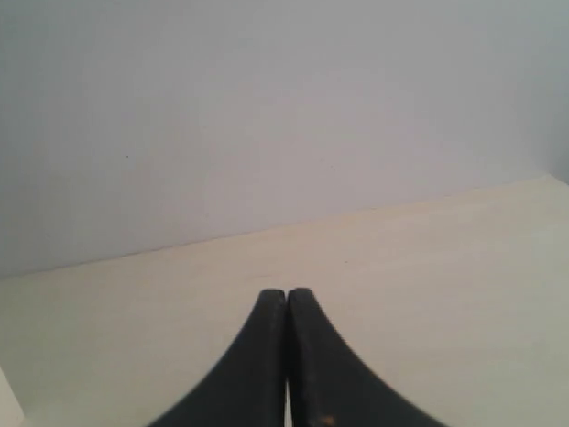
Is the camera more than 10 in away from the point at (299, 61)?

yes

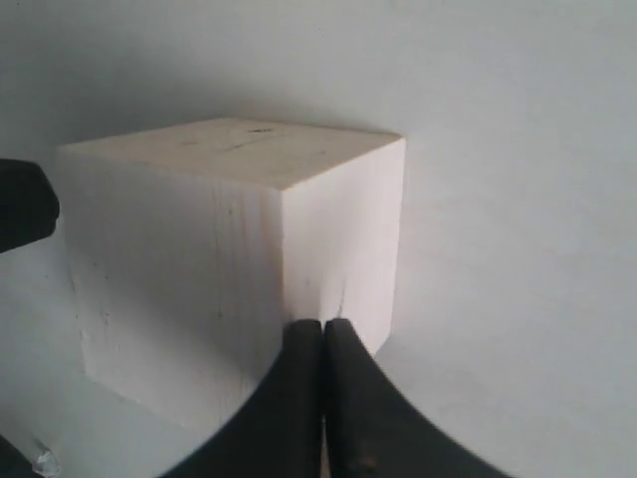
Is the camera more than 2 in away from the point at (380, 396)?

yes

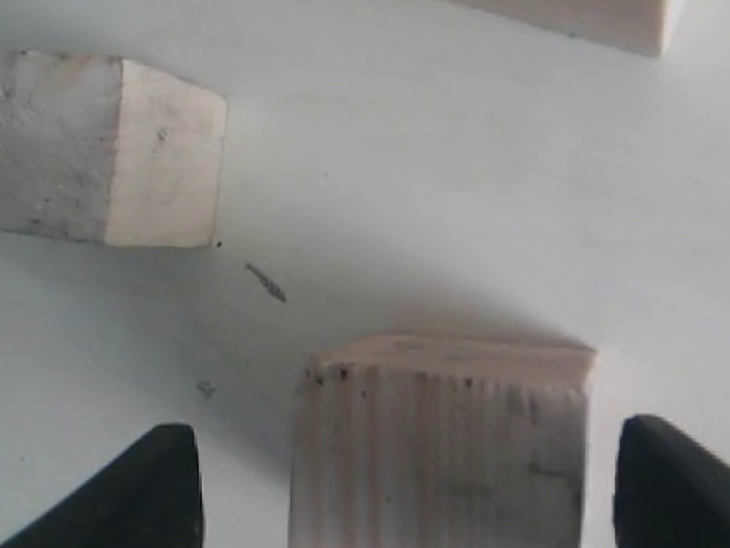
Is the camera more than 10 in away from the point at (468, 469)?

no

